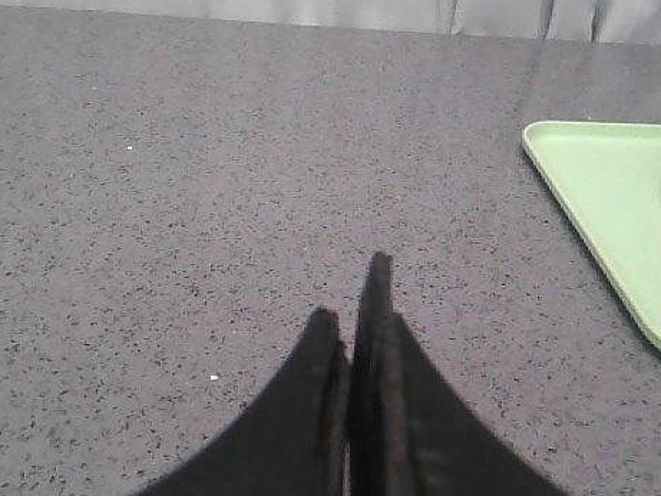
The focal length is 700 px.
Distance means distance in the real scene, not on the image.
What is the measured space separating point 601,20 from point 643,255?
1.430 feet

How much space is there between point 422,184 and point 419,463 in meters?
0.42

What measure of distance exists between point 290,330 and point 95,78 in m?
0.34

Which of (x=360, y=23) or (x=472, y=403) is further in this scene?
(x=360, y=23)

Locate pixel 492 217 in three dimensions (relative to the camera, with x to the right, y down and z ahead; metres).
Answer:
(0.106, -0.020, 0.457)

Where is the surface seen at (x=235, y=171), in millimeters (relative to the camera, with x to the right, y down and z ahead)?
(-64, -52, 480)

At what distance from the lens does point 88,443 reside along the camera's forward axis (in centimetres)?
29.9

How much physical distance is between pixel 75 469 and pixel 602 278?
0.30 meters

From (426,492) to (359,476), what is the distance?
27 millimetres

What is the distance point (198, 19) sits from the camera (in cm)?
71.8

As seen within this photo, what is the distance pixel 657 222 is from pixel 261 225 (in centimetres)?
26.4

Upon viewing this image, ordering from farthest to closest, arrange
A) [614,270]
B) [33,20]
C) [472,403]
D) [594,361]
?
[33,20], [614,270], [594,361], [472,403]

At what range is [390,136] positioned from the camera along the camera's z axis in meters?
0.54

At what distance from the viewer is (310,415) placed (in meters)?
0.09

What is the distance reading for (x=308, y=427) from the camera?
8.3cm

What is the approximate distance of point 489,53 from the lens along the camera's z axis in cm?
70.9

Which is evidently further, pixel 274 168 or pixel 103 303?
pixel 274 168

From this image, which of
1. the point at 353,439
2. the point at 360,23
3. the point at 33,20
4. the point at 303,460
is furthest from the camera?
the point at 360,23

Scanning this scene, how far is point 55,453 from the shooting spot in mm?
294

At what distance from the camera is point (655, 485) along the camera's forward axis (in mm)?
300

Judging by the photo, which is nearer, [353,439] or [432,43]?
[353,439]

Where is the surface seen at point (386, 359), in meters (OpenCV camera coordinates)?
(0.008, 0.016, 0.100)

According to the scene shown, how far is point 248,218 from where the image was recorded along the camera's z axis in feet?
1.43
